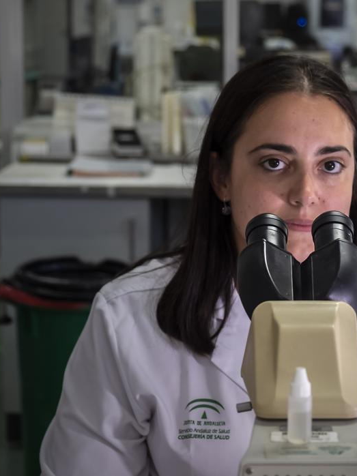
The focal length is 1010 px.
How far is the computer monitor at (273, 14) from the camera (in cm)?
537.1
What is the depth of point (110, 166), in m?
3.557
